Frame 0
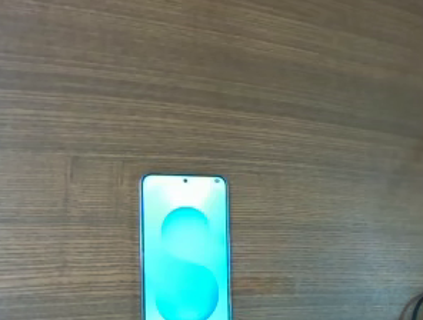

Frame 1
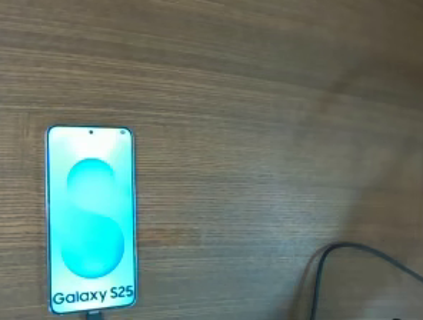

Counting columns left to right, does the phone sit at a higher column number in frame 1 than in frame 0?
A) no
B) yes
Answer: A) no
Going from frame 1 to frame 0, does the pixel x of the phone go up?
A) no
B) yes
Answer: B) yes
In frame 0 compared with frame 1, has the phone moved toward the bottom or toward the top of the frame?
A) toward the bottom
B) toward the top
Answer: A) toward the bottom
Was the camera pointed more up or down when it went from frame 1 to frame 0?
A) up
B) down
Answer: A) up
